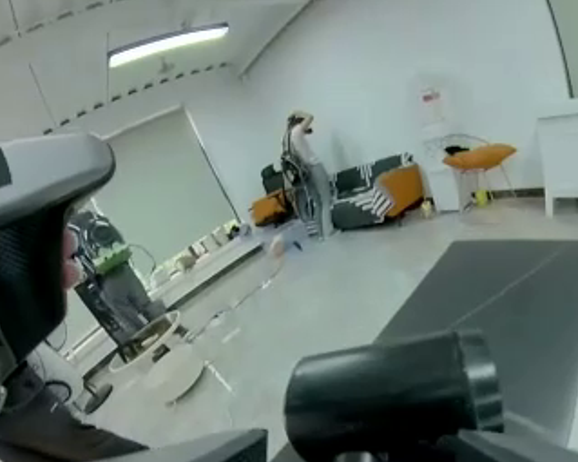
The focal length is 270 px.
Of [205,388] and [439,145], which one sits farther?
[439,145]

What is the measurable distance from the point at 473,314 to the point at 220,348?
209.0 cm

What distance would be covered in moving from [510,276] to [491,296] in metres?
0.036

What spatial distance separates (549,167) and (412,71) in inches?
61.90

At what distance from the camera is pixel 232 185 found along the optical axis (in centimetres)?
442.3

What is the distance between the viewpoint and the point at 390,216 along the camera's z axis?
8.475ft

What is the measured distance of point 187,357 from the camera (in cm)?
174.0

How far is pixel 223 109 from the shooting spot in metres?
4.309

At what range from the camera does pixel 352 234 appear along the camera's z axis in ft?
9.882

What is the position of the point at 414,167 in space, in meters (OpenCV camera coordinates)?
(1.252, -0.706, 2.675)

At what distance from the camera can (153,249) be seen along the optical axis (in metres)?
3.868

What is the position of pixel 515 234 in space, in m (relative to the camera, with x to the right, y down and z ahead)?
(1.508, -0.053, 1.468)

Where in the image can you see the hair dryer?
(388, 388)

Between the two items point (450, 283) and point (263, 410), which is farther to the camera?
point (263, 410)

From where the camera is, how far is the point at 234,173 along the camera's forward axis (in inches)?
174.51

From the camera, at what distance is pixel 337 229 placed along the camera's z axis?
332.9 cm

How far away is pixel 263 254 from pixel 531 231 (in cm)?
325.1

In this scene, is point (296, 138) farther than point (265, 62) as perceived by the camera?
No
